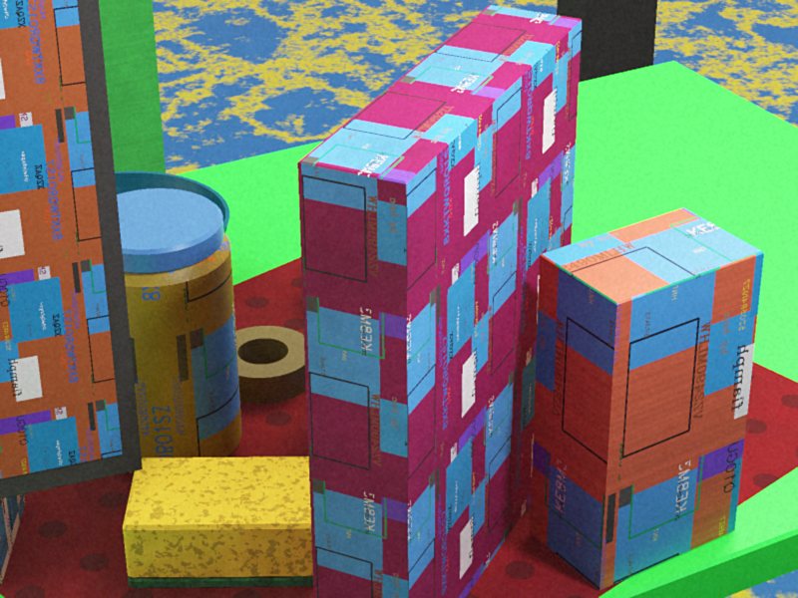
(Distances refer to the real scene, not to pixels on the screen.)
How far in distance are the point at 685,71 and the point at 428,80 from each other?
768mm

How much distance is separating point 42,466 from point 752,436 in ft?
1.45

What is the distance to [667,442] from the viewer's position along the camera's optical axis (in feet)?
3.01

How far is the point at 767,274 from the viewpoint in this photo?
1241 millimetres

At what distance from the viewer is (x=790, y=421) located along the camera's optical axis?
108.0cm

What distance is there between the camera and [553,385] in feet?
3.02

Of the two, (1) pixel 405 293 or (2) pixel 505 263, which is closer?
(1) pixel 405 293

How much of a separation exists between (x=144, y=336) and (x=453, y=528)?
0.686ft

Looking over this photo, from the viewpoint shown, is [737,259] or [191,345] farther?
[191,345]

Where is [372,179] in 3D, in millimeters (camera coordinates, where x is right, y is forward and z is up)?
(-11, 752, 50)

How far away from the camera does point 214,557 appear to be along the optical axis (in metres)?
0.93

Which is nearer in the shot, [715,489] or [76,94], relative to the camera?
[76,94]

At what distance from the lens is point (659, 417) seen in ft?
2.97

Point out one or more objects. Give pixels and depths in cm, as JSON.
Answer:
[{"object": "sponge", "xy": [219, 523], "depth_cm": 92.6}, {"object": "box", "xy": [641, 393], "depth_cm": 89.1}]

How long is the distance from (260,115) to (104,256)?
87.60 inches

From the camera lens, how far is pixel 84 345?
81.3 centimetres

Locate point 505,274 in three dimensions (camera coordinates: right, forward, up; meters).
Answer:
(0.053, 0.886, 0.012)

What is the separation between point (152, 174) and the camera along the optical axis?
50.20 inches
